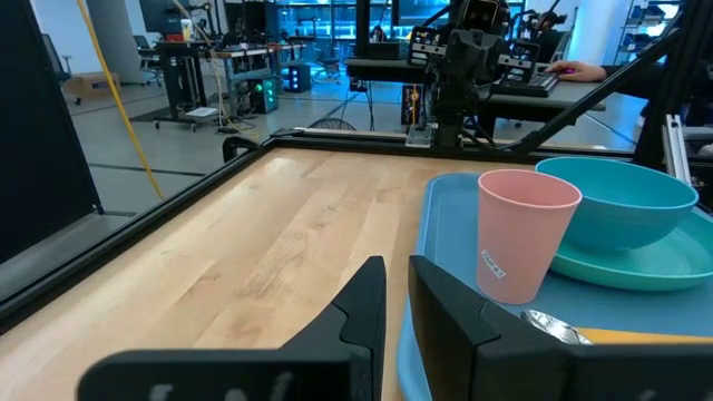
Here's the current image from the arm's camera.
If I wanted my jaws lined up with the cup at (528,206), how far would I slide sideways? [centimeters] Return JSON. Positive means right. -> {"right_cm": 12.2}
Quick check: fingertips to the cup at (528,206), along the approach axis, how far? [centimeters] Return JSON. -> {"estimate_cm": 16.9}
